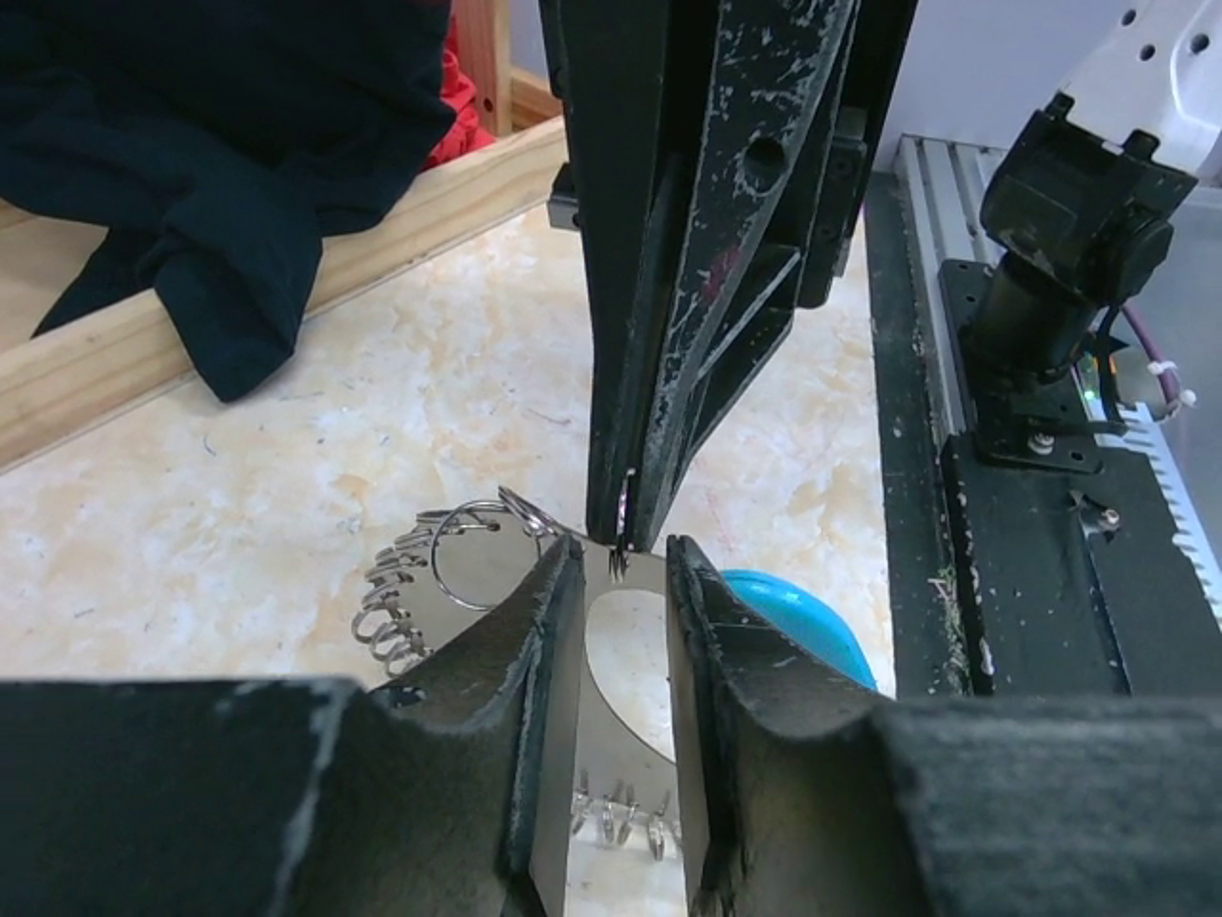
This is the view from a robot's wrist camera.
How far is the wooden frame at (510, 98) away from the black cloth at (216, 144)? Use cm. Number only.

27.4

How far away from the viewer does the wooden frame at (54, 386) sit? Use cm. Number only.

37.1

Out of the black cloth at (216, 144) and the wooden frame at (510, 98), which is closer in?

black cloth

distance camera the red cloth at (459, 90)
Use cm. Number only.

56.4

